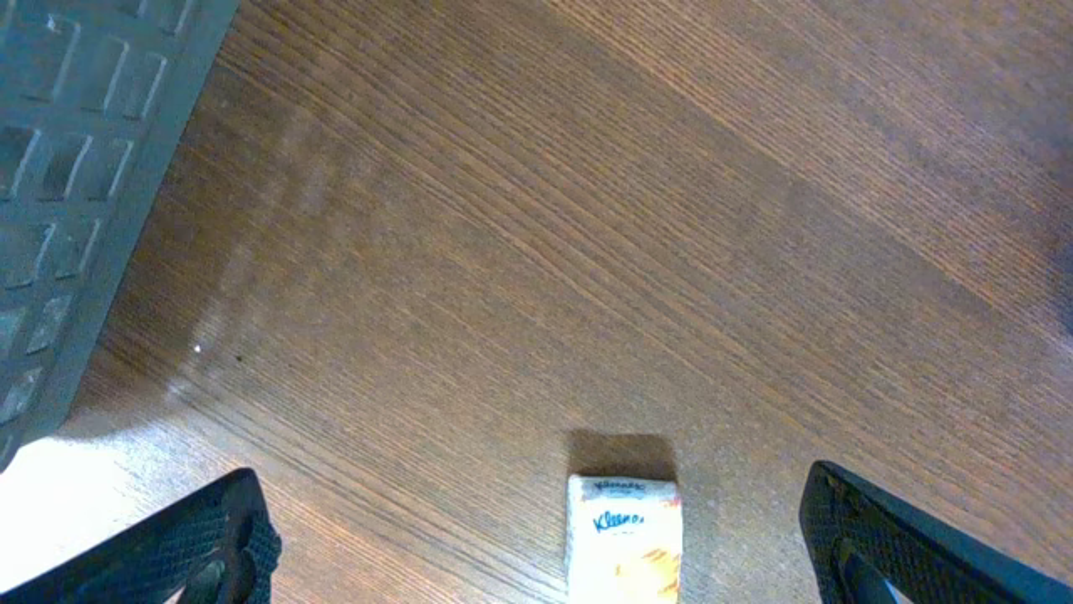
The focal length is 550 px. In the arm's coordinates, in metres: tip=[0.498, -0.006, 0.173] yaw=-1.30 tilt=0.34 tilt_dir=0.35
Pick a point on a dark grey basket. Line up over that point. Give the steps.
Dark grey basket: at (106, 59)
Where the gripper would land: (545, 326)
Gap right in the picture ≈ -0.158 m
Gap up in the picture ≈ 0.107 m
Picture right, in the arm's axes = (cos(yaw), sin(yaw)) = (cos(-1.30), sin(-1.30)) = (0.267, -0.964)
Picture up, in the arm's axes = (-sin(yaw), cos(yaw)) = (0.964, 0.267)
Move = gap right * picture right + gap up * picture up = -0.158 * (0.267, -0.964) + 0.107 * (0.964, 0.267) = (0.061, 0.181) m
Goal = tip + move = (0.498, -0.006) + (0.061, 0.181) = (0.559, 0.175) m
Length of the move = sqrt(0.061^2 + 0.181^2) = 0.191 m
Lined up before the move (within 0.02 m)? 0.191 >= 0.02, so no
